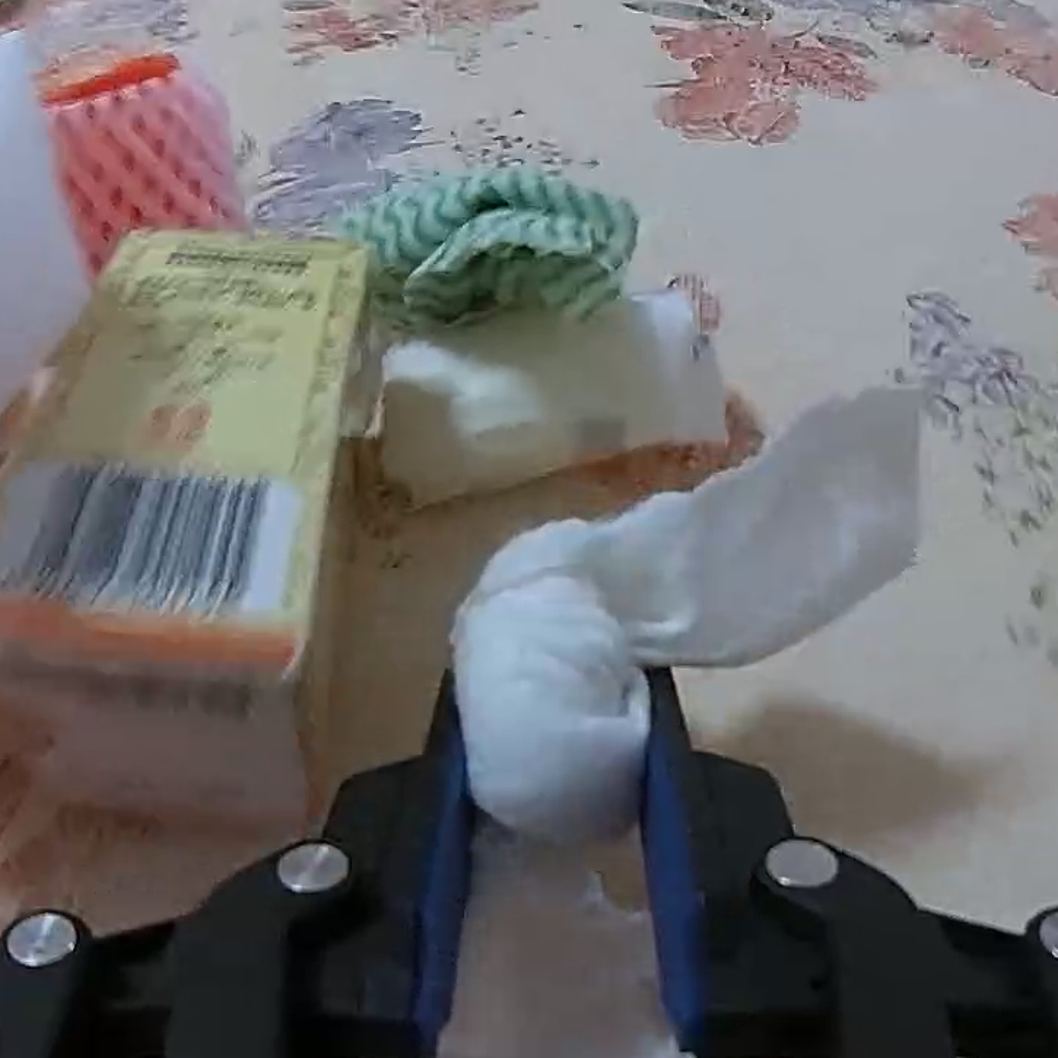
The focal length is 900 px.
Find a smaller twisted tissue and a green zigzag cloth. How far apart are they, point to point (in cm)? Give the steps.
Smaller twisted tissue: pixel (553, 720), depth ≈ 10.3 cm
Green zigzag cloth: pixel (502, 238), depth ≈ 16.4 cm
Offset in the image plane ≈ 7.4 cm
Depth offset = 16.4 − 10.3 = 6.1 cm
Distance = √(offset in the image plane² + depth offset²) = √(7.4² + 6.1²) = 9.6 cm
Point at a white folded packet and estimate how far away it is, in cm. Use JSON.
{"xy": [546, 407], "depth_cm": 17.9}
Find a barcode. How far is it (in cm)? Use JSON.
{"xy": [183, 467], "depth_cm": 12.3}
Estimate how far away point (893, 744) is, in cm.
14.5
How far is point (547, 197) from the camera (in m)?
0.178
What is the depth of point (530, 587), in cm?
11.7
